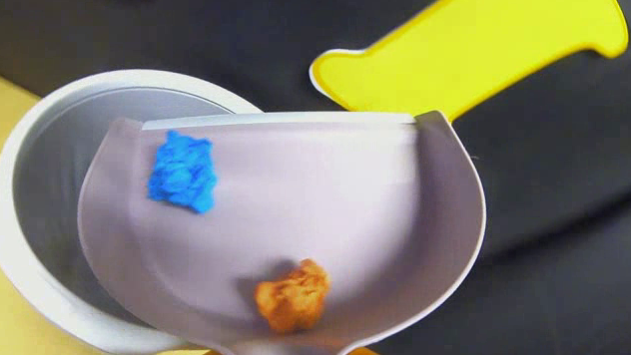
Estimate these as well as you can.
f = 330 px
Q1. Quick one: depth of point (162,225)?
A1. About 6.4 inches.

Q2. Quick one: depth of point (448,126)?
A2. About 7.1 inches.

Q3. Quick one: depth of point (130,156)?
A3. About 6.9 inches.

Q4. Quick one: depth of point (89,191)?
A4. About 5.4 inches.

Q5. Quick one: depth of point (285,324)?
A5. About 5.1 inches.

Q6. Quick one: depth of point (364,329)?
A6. About 4.8 inches.

